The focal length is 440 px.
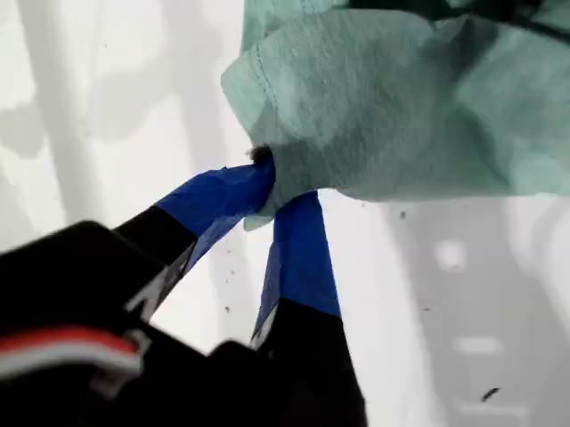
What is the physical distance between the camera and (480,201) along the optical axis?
0.229 metres

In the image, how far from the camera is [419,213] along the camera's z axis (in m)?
0.245

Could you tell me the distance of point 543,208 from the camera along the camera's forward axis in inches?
8.50

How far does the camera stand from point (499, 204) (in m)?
0.225
